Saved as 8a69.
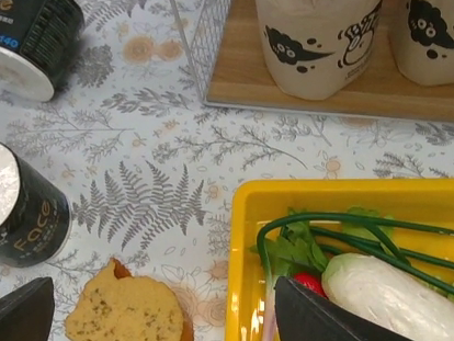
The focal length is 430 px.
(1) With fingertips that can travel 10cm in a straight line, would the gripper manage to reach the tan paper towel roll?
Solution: No
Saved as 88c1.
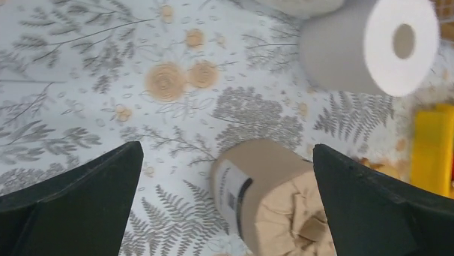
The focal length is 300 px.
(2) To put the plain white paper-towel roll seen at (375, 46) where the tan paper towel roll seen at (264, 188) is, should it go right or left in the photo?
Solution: Left
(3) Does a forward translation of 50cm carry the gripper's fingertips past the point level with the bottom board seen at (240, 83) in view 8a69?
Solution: Yes
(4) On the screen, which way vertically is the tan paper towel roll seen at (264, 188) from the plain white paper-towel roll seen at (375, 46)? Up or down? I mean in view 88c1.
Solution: Down
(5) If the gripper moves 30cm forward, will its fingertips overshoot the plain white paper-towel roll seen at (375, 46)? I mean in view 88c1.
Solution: Yes
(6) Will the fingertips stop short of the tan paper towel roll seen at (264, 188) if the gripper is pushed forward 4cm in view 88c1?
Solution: No
